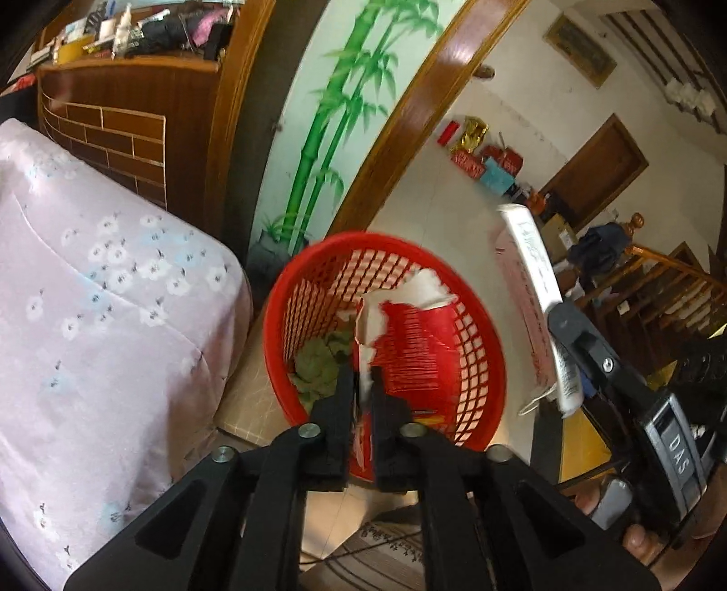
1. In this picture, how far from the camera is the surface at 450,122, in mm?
The depth is 2959 mm.
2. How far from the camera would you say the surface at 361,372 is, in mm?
About 115 mm.
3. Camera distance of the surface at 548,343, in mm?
The surface at 548,343 sits about 125 mm away.
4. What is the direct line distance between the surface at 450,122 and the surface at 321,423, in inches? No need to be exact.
Estimated: 154 in.
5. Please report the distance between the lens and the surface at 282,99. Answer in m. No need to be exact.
Roughly 0.39 m from the viewpoint.
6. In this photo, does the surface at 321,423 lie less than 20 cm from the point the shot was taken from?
yes
